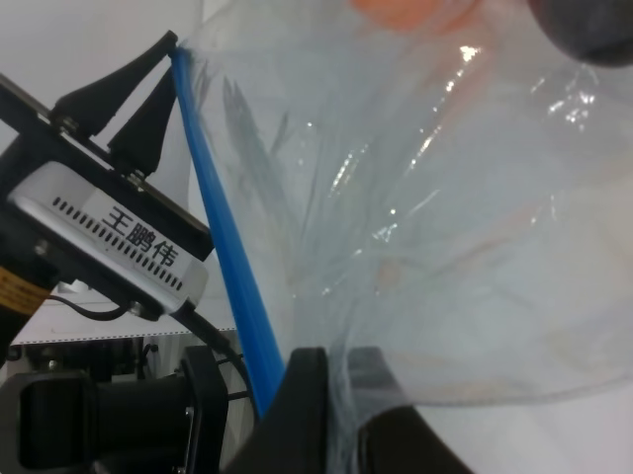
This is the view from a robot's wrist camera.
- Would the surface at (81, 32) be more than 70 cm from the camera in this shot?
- Yes
